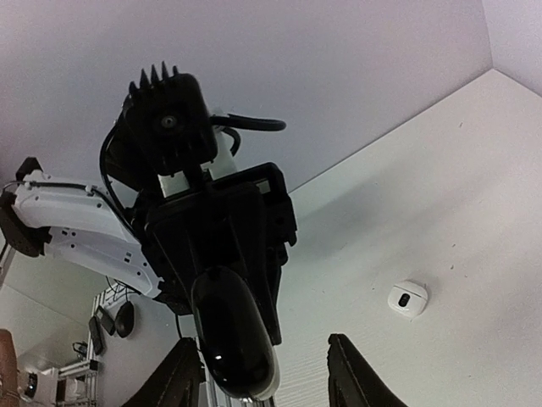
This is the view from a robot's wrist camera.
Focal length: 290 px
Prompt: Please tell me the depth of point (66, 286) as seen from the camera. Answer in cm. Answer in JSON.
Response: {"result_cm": 129.1}

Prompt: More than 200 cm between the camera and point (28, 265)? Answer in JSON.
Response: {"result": false}

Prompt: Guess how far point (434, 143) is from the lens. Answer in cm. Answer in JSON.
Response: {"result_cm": 48.5}

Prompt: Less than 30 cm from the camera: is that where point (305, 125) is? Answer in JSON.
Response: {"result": false}

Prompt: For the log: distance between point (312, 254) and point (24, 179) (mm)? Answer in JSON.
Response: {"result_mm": 482}

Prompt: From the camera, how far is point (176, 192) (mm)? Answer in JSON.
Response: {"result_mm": 185}

